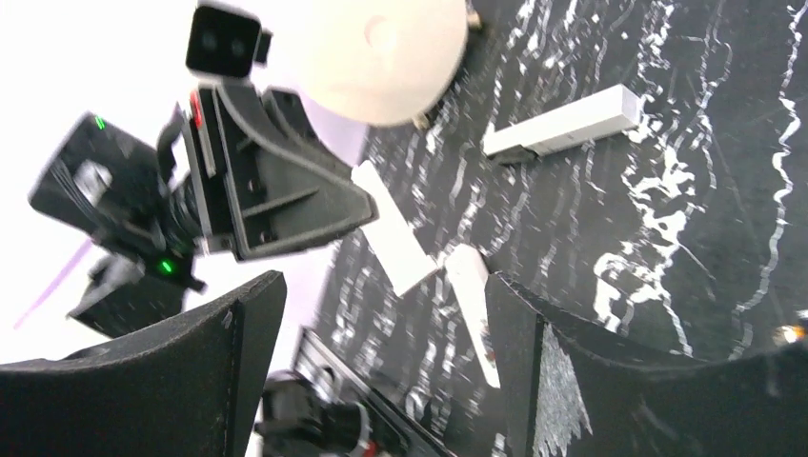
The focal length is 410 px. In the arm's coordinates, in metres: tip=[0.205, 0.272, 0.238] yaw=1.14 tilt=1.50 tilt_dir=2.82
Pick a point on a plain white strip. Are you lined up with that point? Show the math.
Plain white strip: at (604, 114)
Spot straight below the gripper: (697, 362)
Offset right in the image ~ 0.016 m, ignoring height (the point only appears left of the landing spot because of the viewpoint)
Offset up in the image ~ 0.187 m
Image right, in the arm's axes = (cos(yaw), sin(yaw)) = (cos(1.14), sin(1.14)) = (0.418, 0.909)
Image up, in the arm's axes = (-sin(yaw), cos(yaw)) = (-0.909, 0.418)
Move = offset right * image right + offset up * image up = 0.016 * (0.418, 0.909) + 0.187 * (-0.909, 0.418) = (-0.163, 0.093) m
New position = tip + move = (0.205, 0.272) + (-0.163, 0.093) = (0.042, 0.365) m
Distance to move = sqrt((-0.163)**2 + 0.093**2) = 0.188 m
Lined up (within 0.02 m)? 0.188 >= 0.02, so no
